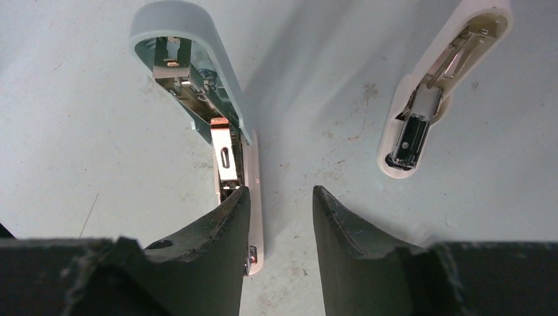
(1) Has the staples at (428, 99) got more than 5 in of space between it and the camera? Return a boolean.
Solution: True
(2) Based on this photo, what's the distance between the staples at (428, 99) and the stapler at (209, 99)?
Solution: 5.2 in.
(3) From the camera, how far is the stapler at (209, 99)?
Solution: 4.8 in.
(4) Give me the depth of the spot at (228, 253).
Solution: 3.6 in.
